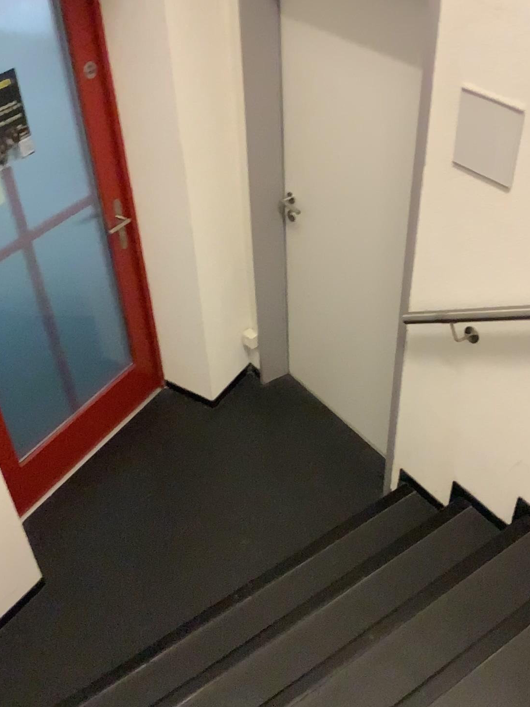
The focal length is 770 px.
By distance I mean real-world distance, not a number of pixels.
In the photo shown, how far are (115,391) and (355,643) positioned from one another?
1804 millimetres

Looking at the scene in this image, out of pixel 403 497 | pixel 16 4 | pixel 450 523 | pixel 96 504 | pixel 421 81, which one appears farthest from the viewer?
pixel 96 504

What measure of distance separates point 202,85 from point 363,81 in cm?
65

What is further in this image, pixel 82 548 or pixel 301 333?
pixel 301 333

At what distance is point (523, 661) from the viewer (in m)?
1.99

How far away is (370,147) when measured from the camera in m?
2.70

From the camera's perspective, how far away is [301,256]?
11.3 ft

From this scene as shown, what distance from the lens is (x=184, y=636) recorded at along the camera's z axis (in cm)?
269

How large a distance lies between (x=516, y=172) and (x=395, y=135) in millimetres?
623

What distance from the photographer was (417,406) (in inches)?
113

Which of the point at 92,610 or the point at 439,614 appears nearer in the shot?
the point at 439,614

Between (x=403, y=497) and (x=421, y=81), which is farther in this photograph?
(x=403, y=497)

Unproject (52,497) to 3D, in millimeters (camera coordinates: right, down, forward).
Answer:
(-919, 625, 3371)

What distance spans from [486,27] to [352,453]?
2032 millimetres

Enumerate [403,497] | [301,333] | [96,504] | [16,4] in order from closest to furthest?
[16,4]
[403,497]
[96,504]
[301,333]

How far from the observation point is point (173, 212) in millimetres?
3176

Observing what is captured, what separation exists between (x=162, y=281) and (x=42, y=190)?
2.40 feet

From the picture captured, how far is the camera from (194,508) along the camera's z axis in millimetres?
3296

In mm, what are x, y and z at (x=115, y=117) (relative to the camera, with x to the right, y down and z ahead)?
(-573, -900, 2985)

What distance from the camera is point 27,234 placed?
114 inches

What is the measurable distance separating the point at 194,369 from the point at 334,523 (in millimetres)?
997

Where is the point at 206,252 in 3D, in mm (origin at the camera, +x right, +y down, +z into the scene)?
(-248, -425, 3288)

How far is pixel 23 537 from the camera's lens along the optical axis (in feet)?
10.3
